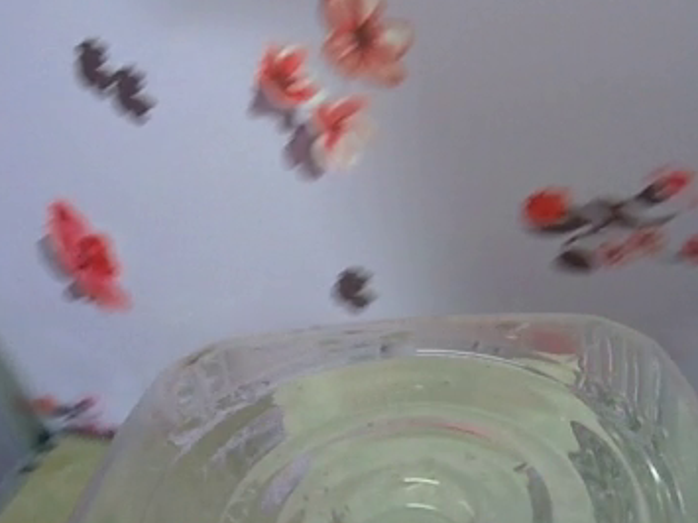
What's the depth of the spot at [327, 297] in this frame? Reply in plain English. Looks like 24.0in.
What's the distance to the spot at [659, 280] from the camera position? Reply in plain English. 19.1in from the camera.
Tell me the distance from the viewpoint to the spot at [297, 77]. Reply in plain English. Close to 19.9in.
Estimate how far from the lens the spot at [95, 457] is. Reply in plain English. Looks like 32.8in.
Need the camera-distance difference: the spot at [124, 103] minus the spot at [409, 132]. Reply in plain English. Just about 3.2in.
Where along the depth axis is the spot at [56, 374], counting from the camera? Reply in plain English. Maybe 33.0in.
Judging from the image, how far is the spot at [297, 77] from the spot at [95, 457]? Reply in plain English. Somewhere around 20.6in.
